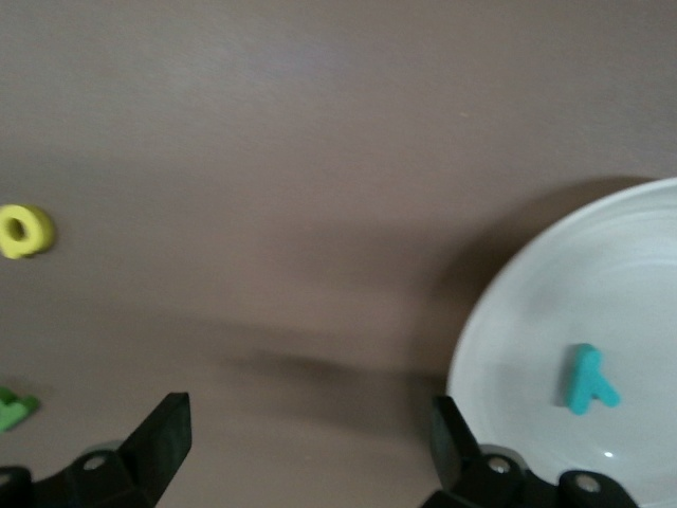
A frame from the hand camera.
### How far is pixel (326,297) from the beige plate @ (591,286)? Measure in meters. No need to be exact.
0.13 m

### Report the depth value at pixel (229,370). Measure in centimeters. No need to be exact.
22 cm

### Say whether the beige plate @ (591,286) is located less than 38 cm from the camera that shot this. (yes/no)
yes

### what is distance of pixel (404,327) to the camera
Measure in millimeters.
207 mm

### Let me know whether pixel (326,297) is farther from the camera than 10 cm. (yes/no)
yes

